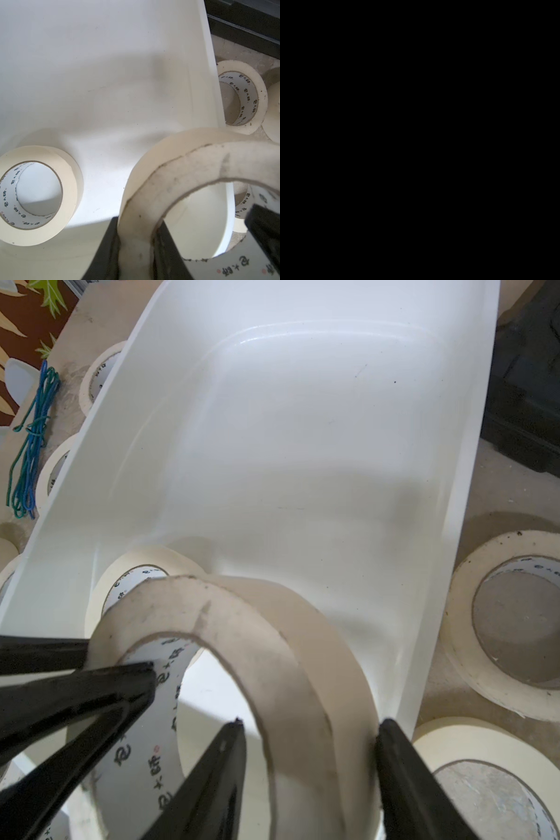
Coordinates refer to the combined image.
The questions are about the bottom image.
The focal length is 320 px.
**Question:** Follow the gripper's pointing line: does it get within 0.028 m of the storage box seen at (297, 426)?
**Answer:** no

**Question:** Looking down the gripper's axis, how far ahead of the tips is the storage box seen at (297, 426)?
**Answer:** 29.8 cm

